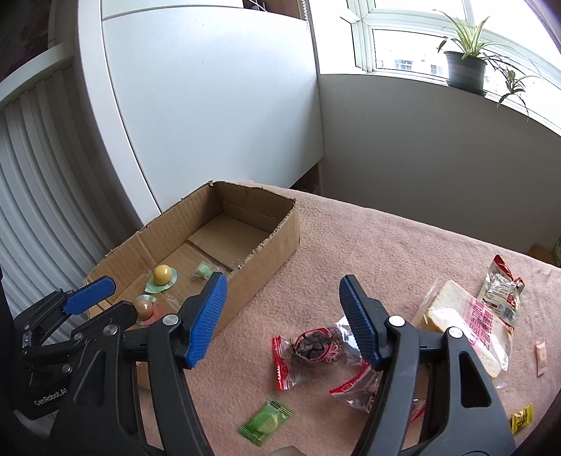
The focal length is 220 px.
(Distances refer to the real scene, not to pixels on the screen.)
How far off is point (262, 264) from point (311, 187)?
0.706 metres

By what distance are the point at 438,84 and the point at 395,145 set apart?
0.859ft

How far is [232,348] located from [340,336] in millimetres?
103

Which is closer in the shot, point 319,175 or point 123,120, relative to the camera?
point 123,120

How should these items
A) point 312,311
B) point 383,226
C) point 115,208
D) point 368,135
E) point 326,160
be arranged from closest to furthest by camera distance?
1. point 312,311
2. point 383,226
3. point 115,208
4. point 368,135
5. point 326,160

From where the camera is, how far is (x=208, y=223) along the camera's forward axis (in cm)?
34.0

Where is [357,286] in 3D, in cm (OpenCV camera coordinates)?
(3.8, 2.9, 10.1)

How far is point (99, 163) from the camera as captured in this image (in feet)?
0.957

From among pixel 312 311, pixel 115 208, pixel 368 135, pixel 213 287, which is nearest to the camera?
pixel 213 287

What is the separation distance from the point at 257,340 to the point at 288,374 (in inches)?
1.85

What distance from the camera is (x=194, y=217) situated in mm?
321

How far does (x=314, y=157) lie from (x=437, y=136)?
43.7 centimetres

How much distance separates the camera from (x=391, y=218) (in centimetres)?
29.6

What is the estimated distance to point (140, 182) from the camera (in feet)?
0.908

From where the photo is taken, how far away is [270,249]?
0.216 metres

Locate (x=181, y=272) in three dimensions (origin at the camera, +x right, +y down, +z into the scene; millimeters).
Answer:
(-134, 61, 269)

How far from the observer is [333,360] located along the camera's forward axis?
14.3 centimetres

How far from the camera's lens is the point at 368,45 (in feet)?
2.934

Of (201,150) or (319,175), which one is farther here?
(319,175)

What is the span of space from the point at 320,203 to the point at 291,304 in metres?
0.180

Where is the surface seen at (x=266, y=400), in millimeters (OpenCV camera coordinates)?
(-12, 149, 144)

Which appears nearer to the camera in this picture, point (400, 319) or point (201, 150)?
point (400, 319)

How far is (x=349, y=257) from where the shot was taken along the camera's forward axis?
25.5 cm
